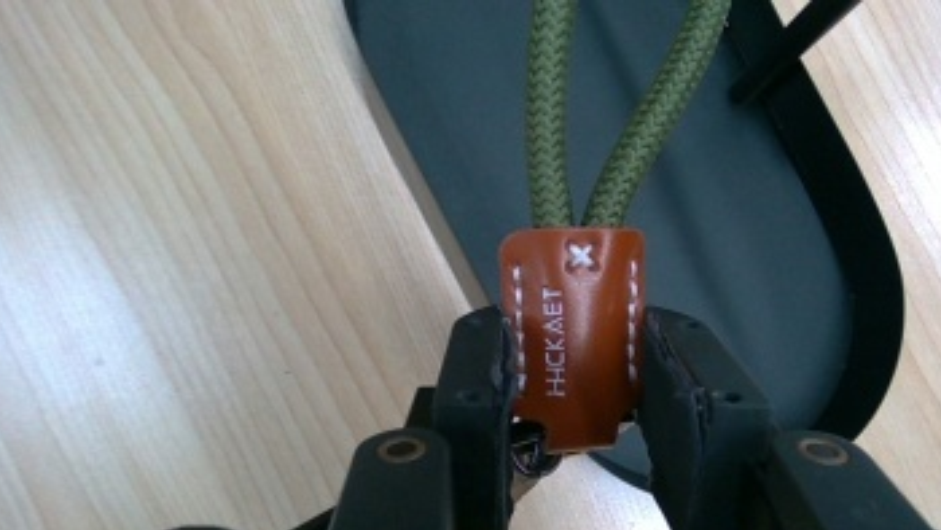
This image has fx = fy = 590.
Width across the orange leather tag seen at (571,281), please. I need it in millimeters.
20 mm
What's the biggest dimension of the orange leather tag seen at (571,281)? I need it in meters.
0.037 m
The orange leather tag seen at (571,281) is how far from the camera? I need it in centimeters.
9.5 cm
